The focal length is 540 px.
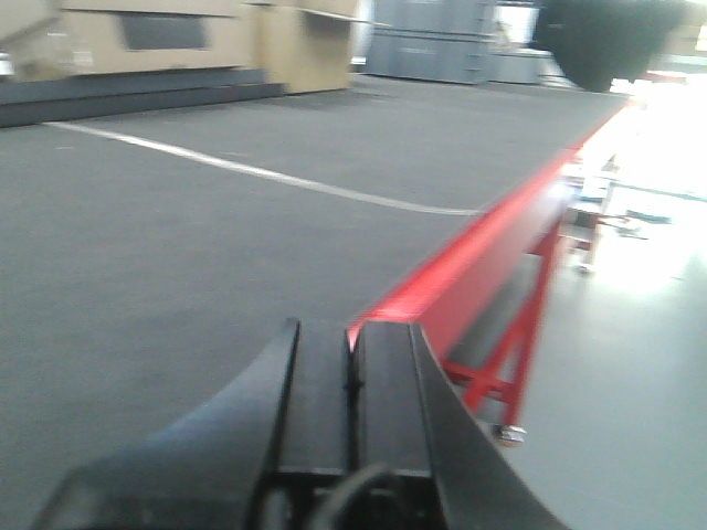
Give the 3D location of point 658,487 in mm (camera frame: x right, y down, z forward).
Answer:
(752, 590, 1293)

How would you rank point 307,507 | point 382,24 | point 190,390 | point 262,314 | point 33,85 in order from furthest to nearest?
point 382,24 > point 33,85 > point 262,314 > point 190,390 > point 307,507

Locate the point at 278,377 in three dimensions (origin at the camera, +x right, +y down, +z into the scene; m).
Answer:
(-0.011, 0.025, 0.097)

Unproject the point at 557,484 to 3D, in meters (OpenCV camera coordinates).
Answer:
(0.509, 0.578, 1.288)

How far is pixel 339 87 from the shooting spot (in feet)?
5.875

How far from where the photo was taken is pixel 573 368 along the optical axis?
174.7 cm

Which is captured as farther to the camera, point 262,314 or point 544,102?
point 544,102

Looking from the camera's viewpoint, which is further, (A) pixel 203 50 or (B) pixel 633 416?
(B) pixel 633 416

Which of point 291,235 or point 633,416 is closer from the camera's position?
point 291,235

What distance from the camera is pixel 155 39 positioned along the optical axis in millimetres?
1132

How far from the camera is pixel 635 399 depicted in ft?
5.306

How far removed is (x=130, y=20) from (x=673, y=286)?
7.657ft

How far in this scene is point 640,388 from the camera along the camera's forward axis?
1.668 metres

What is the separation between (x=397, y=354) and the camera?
0.346ft

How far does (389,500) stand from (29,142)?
0.991 metres

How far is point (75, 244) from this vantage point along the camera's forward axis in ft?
1.742

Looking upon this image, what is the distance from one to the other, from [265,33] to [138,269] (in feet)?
3.870

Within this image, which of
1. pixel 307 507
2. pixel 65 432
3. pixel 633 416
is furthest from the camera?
pixel 633 416

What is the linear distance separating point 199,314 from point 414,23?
2120 millimetres

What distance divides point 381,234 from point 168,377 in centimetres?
31.3

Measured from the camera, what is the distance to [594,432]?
1.466m

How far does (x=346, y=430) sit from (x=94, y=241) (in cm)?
51.7

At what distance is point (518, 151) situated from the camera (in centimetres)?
105.0
